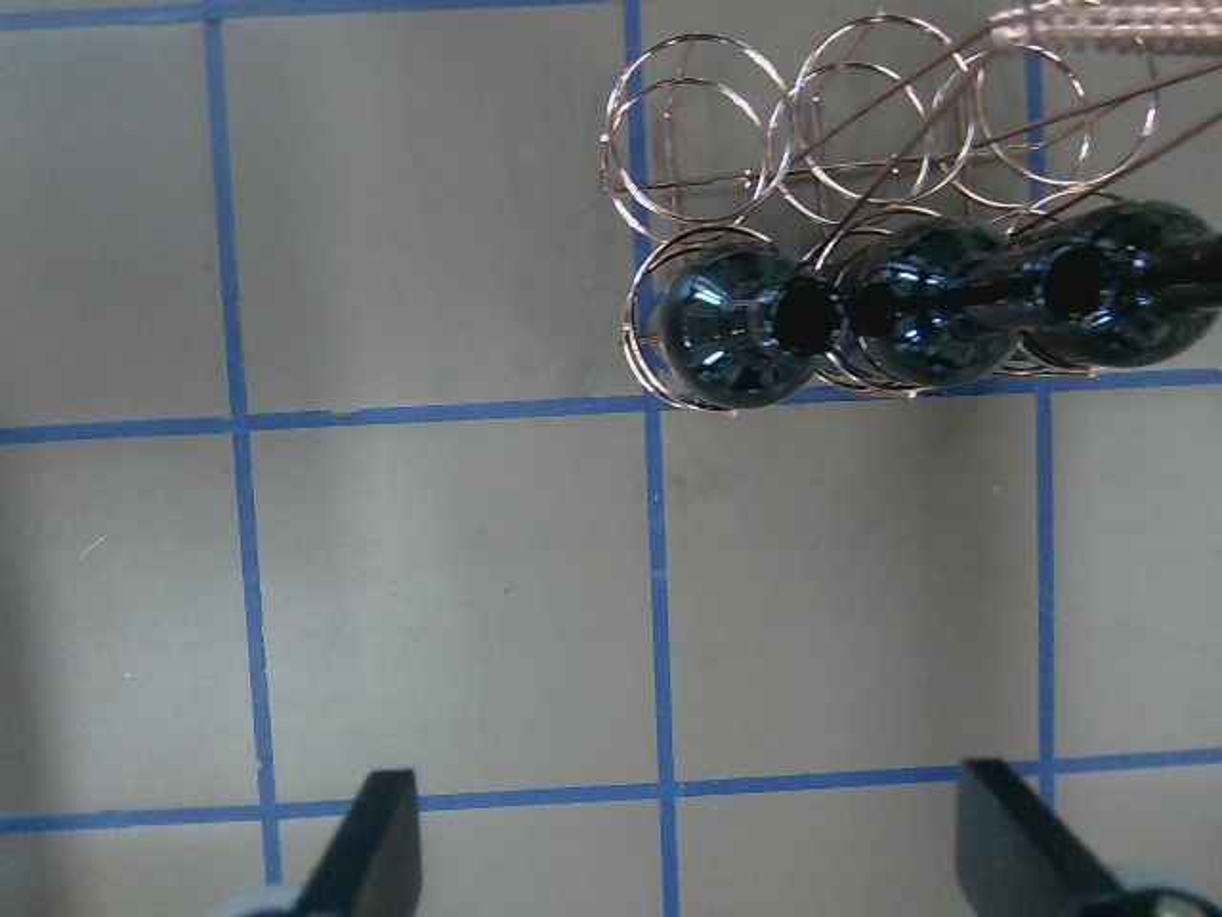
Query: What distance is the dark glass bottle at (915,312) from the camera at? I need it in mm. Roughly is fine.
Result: 355 millimeters
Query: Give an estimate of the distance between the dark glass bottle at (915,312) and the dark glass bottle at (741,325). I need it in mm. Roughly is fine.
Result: 91 millimeters
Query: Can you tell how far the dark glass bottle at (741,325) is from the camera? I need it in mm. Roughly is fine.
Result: 307 millimeters
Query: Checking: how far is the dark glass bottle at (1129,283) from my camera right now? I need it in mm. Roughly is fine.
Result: 366 millimeters
